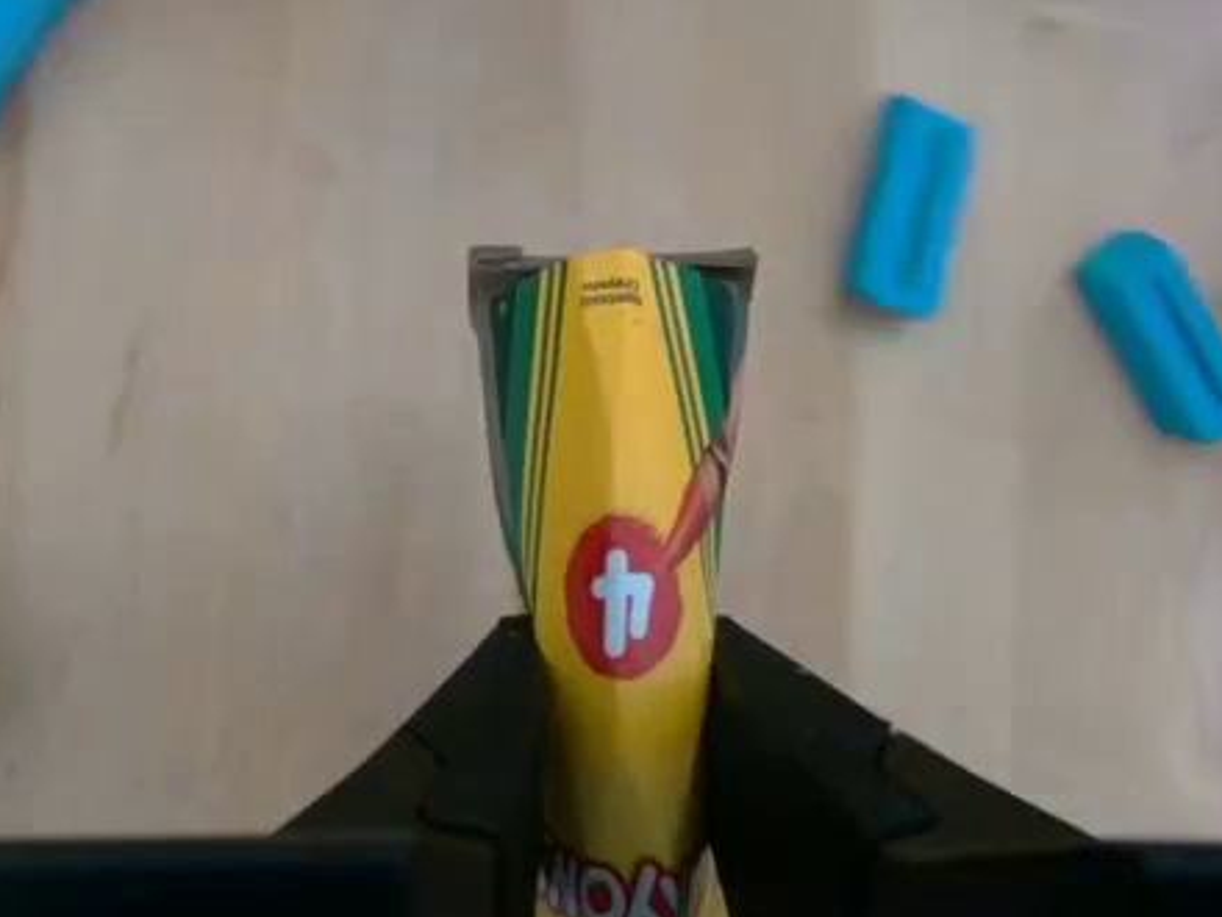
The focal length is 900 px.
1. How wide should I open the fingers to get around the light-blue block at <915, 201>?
That'd be about 2.3 centimetres.
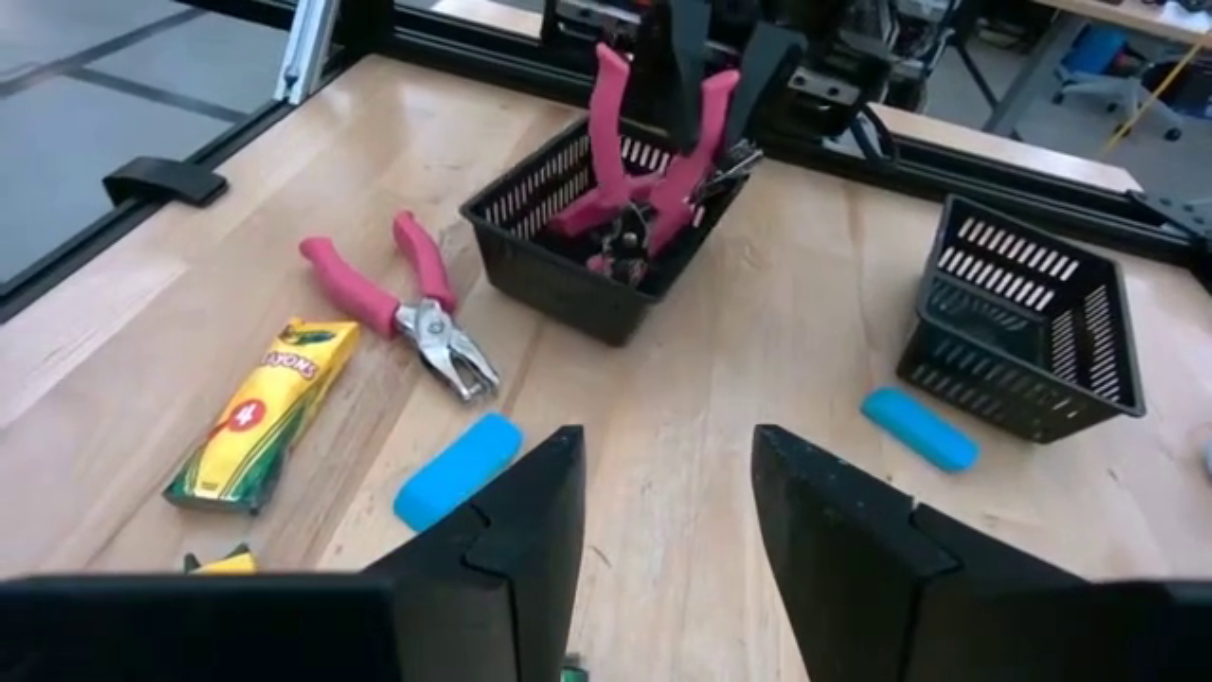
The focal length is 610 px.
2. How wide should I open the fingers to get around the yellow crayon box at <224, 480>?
That'd be about 3.0 centimetres.
